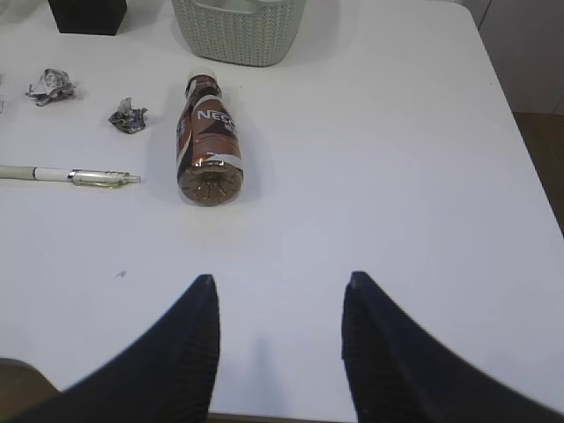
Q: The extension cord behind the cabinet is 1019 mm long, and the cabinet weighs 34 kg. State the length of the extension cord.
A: The extension cord is 1019 mm long.
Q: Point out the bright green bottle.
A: The bottle in view is brown, not bright green.
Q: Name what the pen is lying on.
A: A white tabletop.
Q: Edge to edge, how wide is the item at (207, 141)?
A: I'd put it at 5 cm.
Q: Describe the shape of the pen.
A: It is long, thin and straight.
